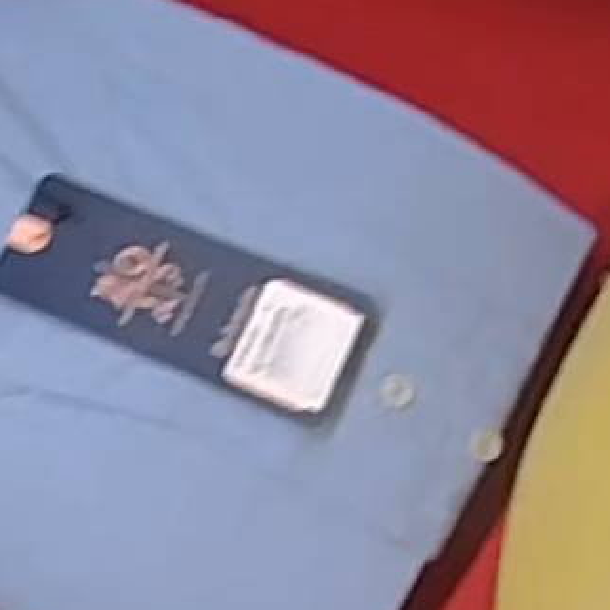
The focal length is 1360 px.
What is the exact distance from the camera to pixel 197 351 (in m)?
0.425

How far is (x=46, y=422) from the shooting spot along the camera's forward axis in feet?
1.407

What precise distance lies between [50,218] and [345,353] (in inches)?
4.24

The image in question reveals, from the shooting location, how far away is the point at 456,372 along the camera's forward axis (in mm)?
433

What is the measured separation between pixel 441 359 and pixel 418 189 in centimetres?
5.5

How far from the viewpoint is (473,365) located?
0.435 meters

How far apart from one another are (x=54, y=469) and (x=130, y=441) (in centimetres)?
2.6

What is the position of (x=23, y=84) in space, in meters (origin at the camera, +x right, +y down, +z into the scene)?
(-0.099, -0.077, 0.469)

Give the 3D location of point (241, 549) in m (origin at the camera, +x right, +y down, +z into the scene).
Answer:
(-0.020, 0.075, 0.420)

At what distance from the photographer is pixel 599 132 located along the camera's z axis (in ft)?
1.636

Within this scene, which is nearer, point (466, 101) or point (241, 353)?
point (241, 353)

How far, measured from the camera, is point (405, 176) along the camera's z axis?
441mm

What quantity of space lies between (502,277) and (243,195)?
3.42 inches

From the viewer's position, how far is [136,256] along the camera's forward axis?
1.433 ft

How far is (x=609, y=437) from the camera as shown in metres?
0.327

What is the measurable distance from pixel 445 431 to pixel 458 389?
0.014 m

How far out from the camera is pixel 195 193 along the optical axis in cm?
44.4

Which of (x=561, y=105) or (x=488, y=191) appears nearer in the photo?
(x=488, y=191)

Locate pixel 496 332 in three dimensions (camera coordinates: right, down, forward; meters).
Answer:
(0.060, 0.008, 0.440)

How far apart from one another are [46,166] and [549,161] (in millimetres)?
183

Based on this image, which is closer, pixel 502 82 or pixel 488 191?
pixel 488 191
